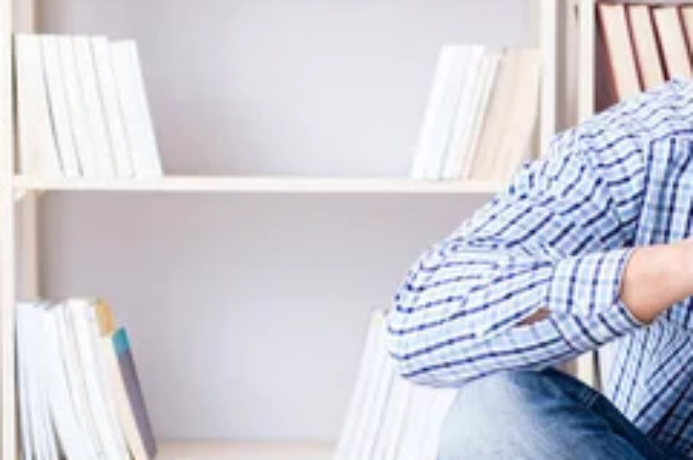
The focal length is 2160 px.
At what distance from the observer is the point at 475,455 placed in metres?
1.83

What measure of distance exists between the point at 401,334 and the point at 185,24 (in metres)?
1.79

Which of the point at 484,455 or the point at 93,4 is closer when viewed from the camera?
the point at 484,455

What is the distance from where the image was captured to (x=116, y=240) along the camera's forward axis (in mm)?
3635

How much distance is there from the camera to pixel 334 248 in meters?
3.63

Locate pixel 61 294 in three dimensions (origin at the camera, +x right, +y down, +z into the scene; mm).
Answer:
(-470, 109, 3642)

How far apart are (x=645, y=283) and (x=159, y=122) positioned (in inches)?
76.5

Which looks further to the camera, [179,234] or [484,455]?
[179,234]

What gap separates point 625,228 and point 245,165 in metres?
1.73

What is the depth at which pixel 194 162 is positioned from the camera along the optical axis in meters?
3.62

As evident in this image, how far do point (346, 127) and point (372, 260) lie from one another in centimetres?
22

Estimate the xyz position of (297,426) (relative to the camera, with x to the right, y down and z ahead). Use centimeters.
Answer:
(-8, 33, 363)

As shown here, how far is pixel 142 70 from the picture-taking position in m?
3.59

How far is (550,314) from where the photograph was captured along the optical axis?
71.5 inches

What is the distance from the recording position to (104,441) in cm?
332

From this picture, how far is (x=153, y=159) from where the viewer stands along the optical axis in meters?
3.34

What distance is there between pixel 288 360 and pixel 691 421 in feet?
5.70

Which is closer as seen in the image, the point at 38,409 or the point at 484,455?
the point at 484,455

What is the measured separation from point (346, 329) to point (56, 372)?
0.54 metres

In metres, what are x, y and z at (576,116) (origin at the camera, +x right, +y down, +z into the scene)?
(0.36, -0.18, 3.41)

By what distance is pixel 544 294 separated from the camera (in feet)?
5.95
